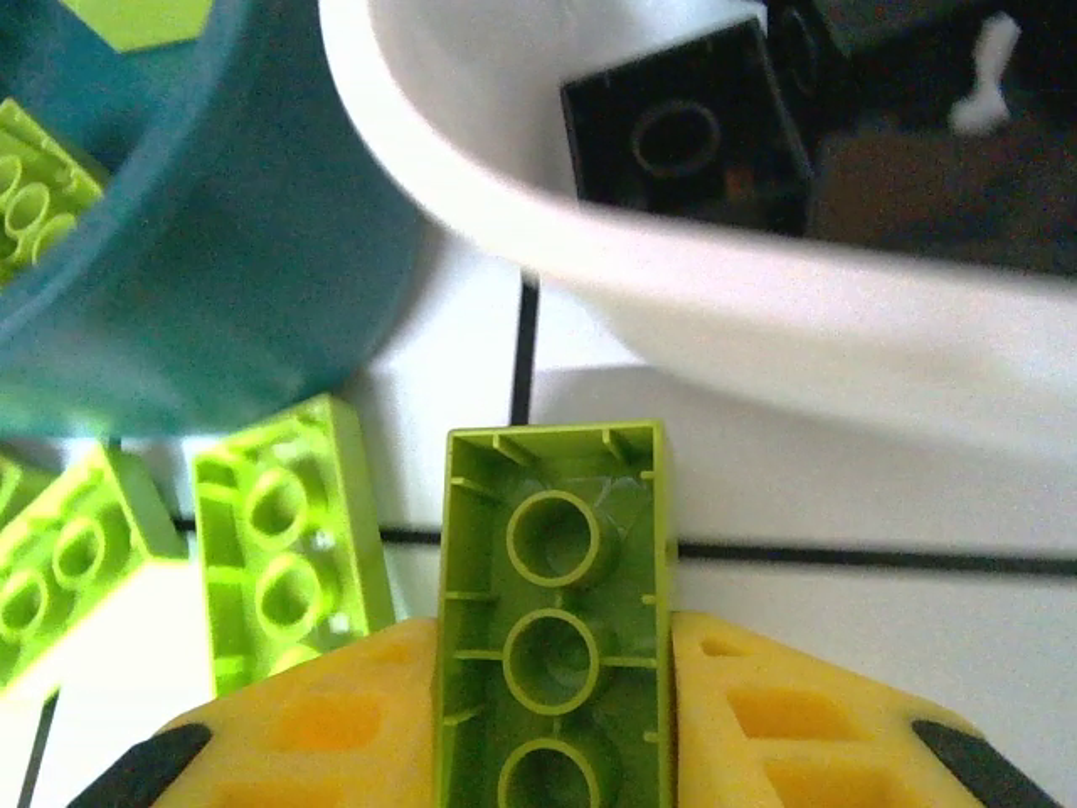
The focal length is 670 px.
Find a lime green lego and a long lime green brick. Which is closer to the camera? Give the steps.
Lime green lego: at (98, 522), depth ≈ 13.1 cm
Long lime green brick: at (556, 682), depth ≈ 9.2 cm
Compare the depths: 9.2 < 13.1
Closer: long lime green brick
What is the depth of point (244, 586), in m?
0.119
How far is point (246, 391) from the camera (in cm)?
11.1
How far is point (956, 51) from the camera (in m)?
0.086
